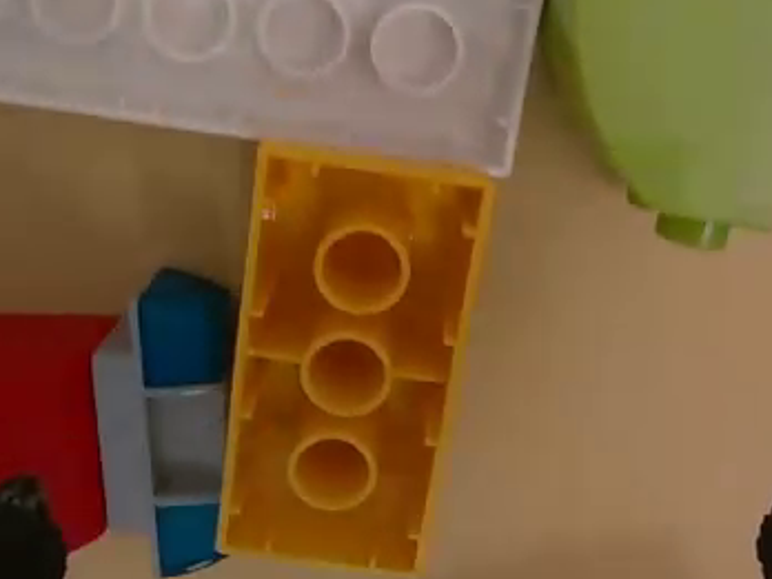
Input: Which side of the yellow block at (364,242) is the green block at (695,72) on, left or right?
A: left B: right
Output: B
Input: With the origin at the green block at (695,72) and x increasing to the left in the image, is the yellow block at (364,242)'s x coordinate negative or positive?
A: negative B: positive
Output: B
